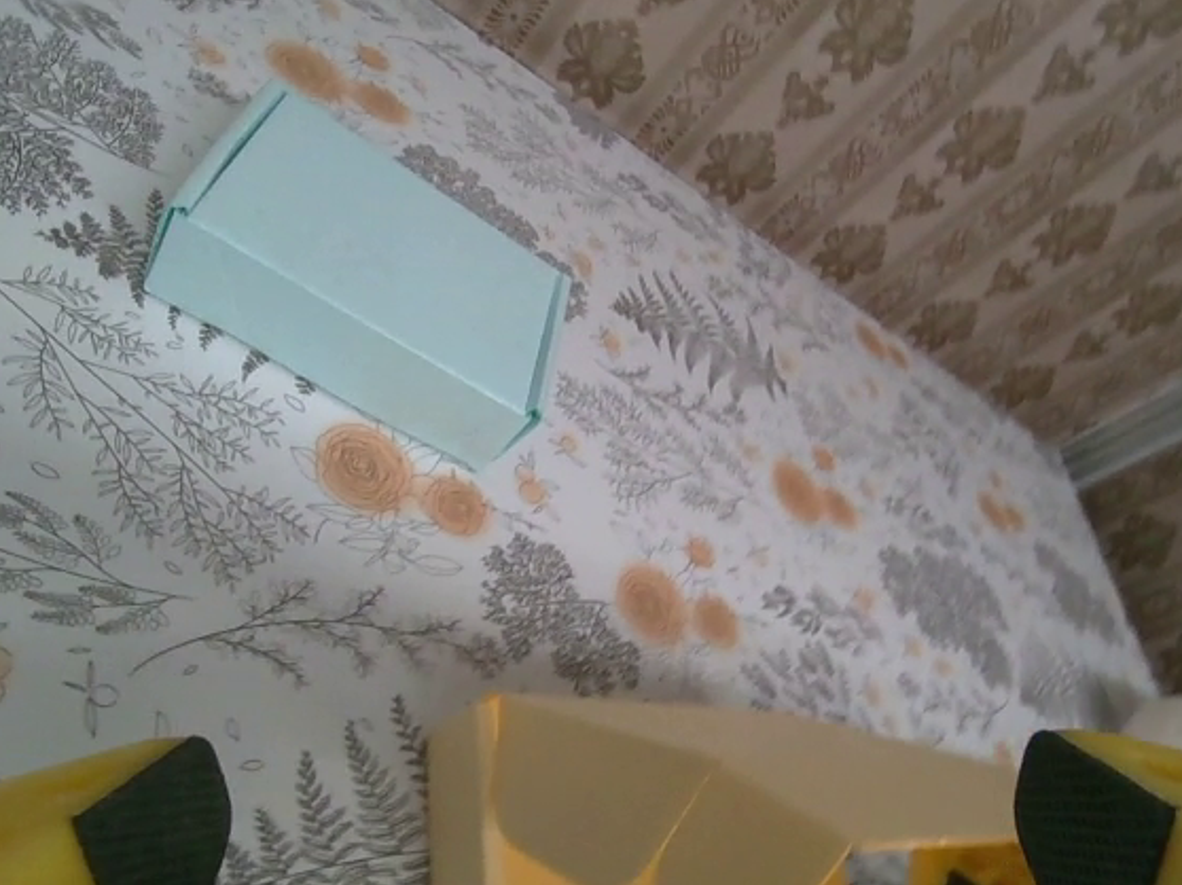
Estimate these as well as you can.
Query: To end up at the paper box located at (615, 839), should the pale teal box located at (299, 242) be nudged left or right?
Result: right
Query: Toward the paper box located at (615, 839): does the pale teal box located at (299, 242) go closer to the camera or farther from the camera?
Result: closer
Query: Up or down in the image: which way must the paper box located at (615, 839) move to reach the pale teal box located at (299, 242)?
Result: up
